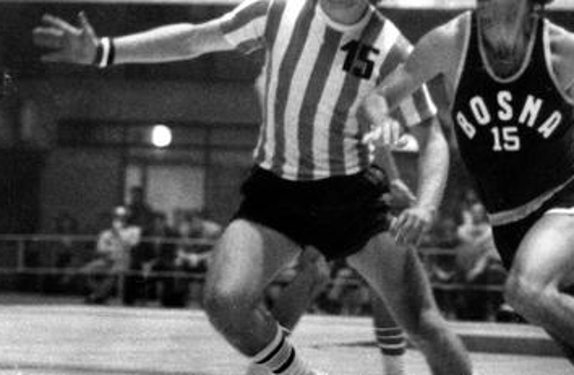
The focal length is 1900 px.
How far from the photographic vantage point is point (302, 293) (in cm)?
825

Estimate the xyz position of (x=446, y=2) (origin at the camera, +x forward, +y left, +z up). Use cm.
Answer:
(2494, -210, 243)

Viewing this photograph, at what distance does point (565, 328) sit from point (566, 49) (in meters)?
0.85

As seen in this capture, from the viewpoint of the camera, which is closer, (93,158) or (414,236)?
(414,236)

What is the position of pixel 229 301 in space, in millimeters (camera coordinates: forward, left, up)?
(5652, 171, -337)

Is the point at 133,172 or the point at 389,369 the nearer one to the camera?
the point at 389,369

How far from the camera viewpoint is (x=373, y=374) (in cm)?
1115

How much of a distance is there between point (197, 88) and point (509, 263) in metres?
22.8

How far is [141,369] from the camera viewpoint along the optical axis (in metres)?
10.9

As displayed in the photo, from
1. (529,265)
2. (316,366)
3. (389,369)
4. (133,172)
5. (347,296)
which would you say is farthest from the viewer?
(133,172)

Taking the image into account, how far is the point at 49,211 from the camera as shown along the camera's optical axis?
28920mm

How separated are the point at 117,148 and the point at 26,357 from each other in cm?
1724

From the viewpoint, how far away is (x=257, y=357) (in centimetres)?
583

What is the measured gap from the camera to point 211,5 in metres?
26.1

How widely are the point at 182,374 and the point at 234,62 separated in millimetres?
17796

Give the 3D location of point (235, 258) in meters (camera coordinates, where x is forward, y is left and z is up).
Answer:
(5.73, 0.15, -0.21)

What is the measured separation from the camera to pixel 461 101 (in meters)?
5.57

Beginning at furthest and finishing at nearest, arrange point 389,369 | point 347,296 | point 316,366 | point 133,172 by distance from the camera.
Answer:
point 133,172
point 347,296
point 316,366
point 389,369

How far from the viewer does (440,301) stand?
21.8 meters

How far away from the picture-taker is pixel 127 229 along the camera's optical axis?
80.0 feet

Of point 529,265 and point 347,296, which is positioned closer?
point 529,265

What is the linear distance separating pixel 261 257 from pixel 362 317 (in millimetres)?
16648

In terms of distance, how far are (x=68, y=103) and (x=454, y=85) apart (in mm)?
23533
